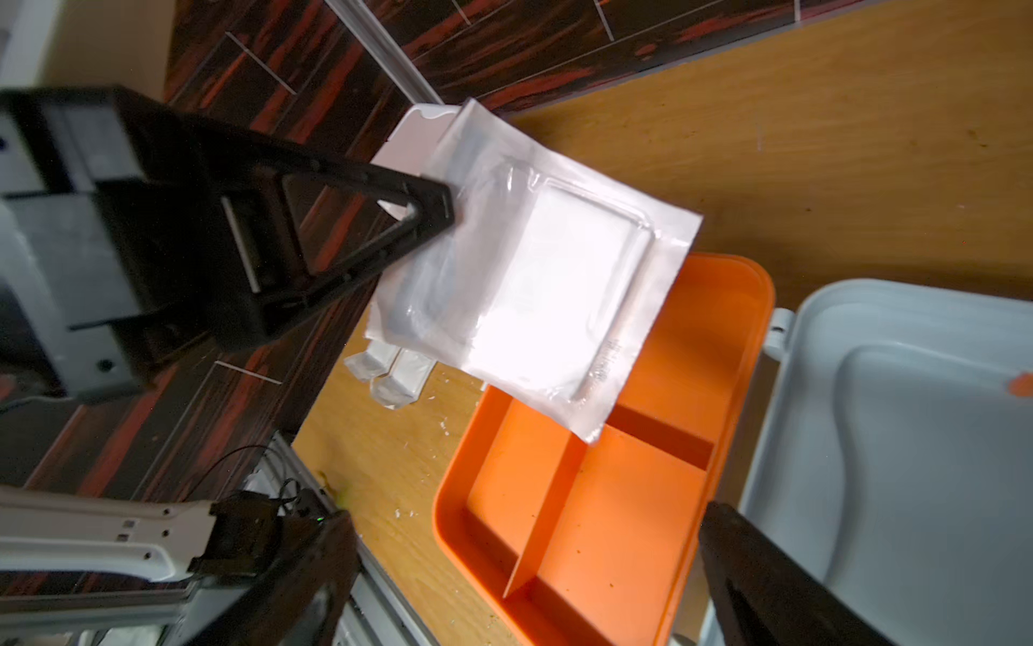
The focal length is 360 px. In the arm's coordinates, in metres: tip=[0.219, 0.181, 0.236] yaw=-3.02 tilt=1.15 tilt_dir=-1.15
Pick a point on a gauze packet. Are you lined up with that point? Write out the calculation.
Gauze packet: at (558, 280)
Where the gripper would land if lowered straight down: (663, 555)
Offset right in the image ≈ 0.008 m, ignoring height (the point only appears left of the landing spot because of the viewpoint)
Offset up in the image ≈ 0.082 m
Image right, in the arm's axes = (cos(yaw), sin(yaw)) = (cos(-3.02), sin(-3.02)) = (-0.993, -0.121)
Image up, in the arm's axes = (-sin(yaw), cos(yaw)) = (0.121, -0.993)
Move = offset right × image right + offset up × image up = 0.008 × (-0.993, -0.121) + 0.082 × (0.121, -0.993) = (0.002, -0.082) m
Goal = tip + move = (0.219, 0.181) + (0.002, -0.082) = (0.221, 0.099) m
Distance to move = √(0.002² + (-0.082)²) = 0.082 m
Lined up (within 0.02 m)? 0.082 ≥ 0.02, so no
